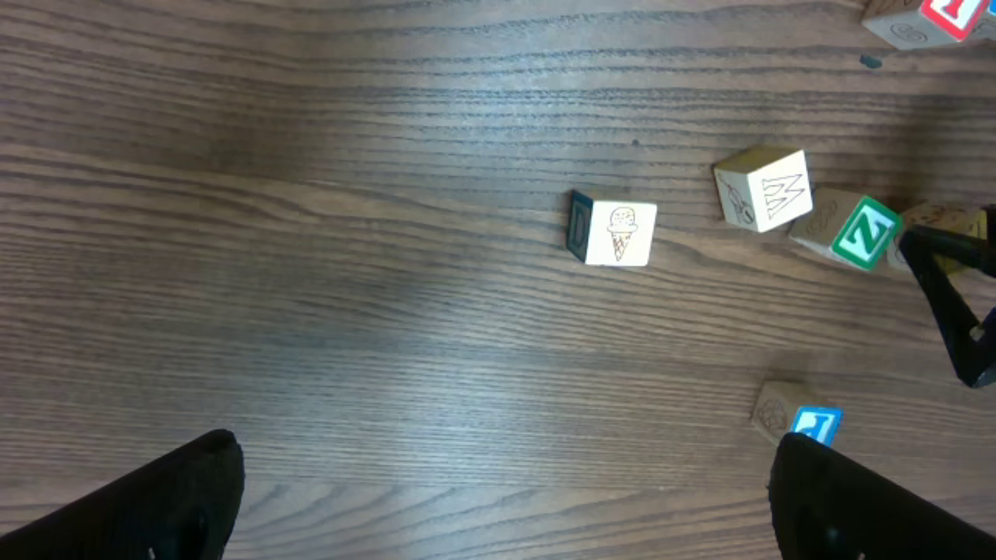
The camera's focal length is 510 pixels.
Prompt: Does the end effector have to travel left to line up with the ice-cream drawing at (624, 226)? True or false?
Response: false

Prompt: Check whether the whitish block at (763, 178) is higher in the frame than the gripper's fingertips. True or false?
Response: true

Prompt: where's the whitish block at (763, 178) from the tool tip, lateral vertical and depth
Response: right by 12.0 centimeters, then up by 1.4 centimeters, then forward by 15.5 centimeters

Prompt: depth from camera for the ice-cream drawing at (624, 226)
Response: 22.4 centimeters

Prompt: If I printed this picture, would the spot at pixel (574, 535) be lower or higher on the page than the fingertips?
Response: lower

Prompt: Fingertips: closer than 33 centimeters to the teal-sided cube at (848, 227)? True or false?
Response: true

